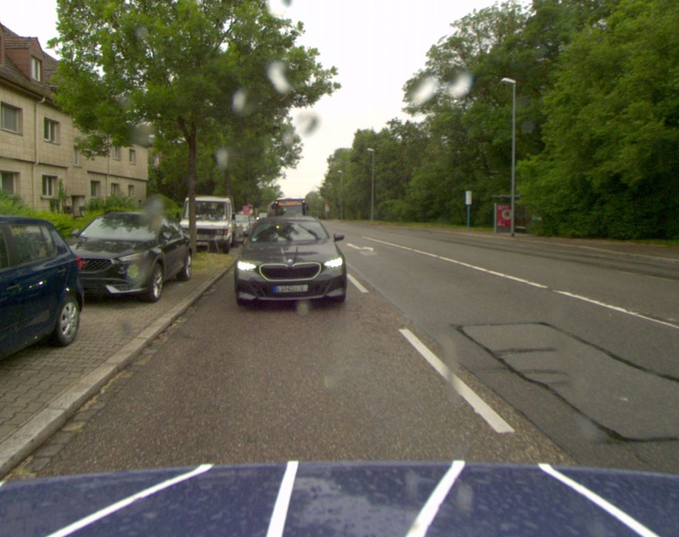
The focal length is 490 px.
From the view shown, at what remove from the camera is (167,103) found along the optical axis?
10.9 m

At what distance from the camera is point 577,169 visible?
27.7 m

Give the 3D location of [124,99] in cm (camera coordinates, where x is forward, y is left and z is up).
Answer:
(1138, 538, 418)

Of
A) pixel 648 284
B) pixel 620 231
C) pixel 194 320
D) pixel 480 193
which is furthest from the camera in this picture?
pixel 480 193

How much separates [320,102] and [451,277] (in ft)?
20.5

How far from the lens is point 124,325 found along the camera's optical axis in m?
6.98

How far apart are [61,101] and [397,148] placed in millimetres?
56962

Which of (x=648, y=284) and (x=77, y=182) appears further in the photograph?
(x=77, y=182)

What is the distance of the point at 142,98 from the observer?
11.3 meters

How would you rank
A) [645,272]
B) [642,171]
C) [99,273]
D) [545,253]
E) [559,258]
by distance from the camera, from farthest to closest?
[642,171]
[545,253]
[559,258]
[645,272]
[99,273]

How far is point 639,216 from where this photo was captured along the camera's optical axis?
25.4 metres

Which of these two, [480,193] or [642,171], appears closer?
[642,171]

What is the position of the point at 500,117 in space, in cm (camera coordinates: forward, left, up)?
(4035, -1287, 1235)

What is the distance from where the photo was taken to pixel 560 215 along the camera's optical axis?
1220 inches

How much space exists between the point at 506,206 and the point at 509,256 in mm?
22649

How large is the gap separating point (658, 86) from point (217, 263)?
65.3ft

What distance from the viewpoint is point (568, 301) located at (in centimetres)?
905

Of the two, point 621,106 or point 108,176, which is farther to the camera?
point 108,176

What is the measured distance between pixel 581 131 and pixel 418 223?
3121 centimetres

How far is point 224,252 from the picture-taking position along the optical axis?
19659 millimetres

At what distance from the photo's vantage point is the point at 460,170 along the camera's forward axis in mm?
47639

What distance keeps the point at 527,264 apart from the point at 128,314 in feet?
38.3

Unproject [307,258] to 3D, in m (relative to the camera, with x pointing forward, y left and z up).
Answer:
(8.09, 0.58, 0.19)
